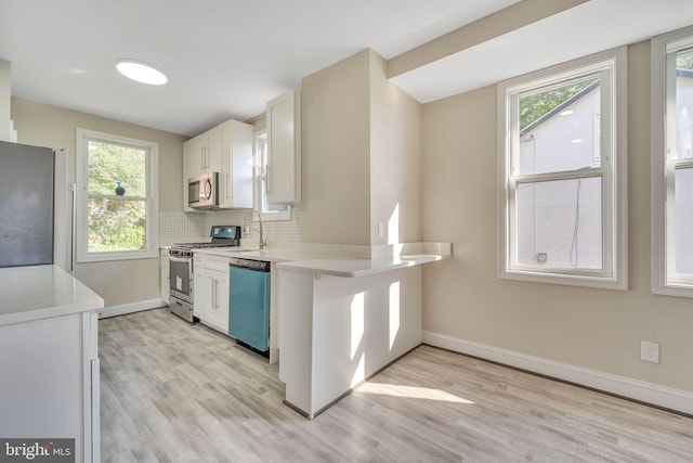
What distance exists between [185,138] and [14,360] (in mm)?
4326

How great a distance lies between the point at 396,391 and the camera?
2.02 metres

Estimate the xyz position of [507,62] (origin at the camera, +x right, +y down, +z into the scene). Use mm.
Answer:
(1234, -1296, 2166)

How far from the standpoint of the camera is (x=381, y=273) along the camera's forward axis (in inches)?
92.0

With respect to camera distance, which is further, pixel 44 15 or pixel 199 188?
pixel 199 188

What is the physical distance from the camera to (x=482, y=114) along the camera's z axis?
2555mm

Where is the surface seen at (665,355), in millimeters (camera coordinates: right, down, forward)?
(2062, 798, 1825)

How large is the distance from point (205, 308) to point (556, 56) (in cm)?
398

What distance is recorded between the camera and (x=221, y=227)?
162 inches

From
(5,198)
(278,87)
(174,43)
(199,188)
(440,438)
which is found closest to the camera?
(440,438)

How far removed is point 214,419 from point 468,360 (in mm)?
2039

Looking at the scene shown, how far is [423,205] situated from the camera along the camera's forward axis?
2.90 meters

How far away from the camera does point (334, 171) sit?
2465 millimetres

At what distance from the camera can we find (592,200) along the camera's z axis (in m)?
2.12

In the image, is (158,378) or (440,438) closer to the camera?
(440,438)

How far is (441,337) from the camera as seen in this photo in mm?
2760

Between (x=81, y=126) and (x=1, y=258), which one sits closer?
(x=1, y=258)

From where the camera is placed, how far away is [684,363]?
5.81 feet

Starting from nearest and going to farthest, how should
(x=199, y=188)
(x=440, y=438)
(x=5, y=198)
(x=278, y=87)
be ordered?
(x=440, y=438) → (x=5, y=198) → (x=278, y=87) → (x=199, y=188)

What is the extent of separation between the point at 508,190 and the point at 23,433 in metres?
2.99

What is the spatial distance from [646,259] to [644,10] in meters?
1.52

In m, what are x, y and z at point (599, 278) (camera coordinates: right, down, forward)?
(1.83, 0.34, 2.04)

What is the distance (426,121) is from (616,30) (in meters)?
1.43
